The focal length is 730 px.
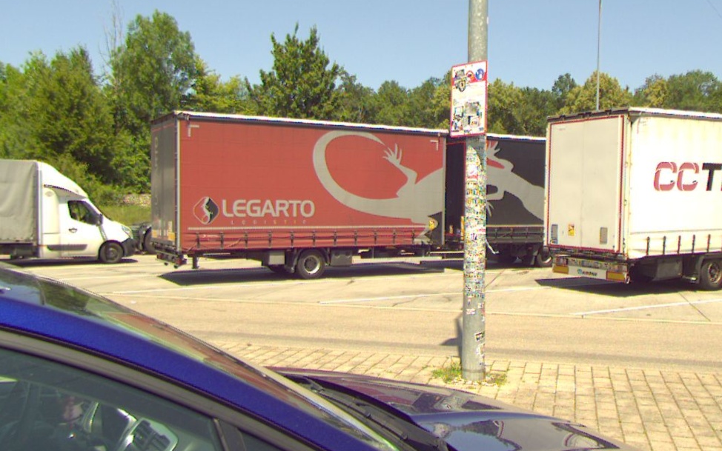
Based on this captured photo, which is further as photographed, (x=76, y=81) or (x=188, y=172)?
(x=76, y=81)

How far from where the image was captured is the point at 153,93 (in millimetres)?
40696

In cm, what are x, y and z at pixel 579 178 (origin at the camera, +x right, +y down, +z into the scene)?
(503, -104, 1673)

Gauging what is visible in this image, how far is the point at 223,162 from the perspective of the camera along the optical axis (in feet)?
58.8

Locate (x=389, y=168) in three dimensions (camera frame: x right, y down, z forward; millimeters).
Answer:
(803, -1518, 20284)

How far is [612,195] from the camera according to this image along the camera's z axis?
15751mm

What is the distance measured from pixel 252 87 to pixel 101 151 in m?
11.0

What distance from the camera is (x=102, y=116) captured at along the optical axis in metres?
38.5

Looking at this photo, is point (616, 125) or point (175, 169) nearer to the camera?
point (616, 125)

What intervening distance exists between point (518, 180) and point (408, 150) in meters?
4.16

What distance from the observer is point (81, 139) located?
37.2 metres

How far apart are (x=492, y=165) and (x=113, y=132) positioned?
968 inches

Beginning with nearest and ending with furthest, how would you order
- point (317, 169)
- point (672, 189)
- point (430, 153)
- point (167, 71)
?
1. point (672, 189)
2. point (317, 169)
3. point (430, 153)
4. point (167, 71)

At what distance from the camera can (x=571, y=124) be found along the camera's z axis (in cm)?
1695

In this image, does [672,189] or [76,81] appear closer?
[672,189]

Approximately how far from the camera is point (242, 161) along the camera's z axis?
18187 millimetres

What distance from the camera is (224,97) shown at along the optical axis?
142ft

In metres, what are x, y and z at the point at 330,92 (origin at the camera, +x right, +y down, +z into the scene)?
(-1.86, -7.74, 44.43)

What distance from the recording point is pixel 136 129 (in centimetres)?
4155

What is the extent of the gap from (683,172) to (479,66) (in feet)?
39.7

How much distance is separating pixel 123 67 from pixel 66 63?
4596mm

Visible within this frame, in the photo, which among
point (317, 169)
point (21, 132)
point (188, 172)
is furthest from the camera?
point (21, 132)

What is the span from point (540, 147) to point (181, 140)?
28.5 feet
